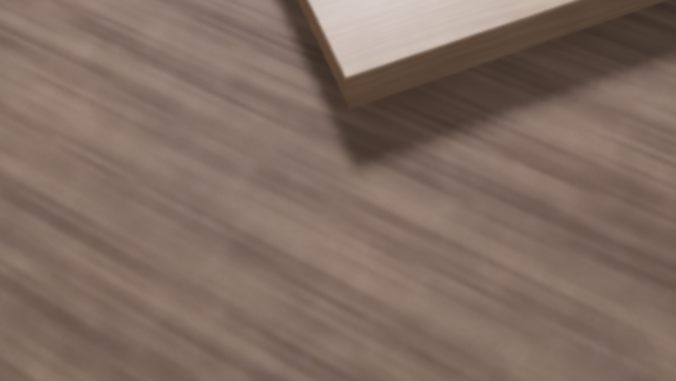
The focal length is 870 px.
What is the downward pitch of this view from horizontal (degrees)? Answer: 57
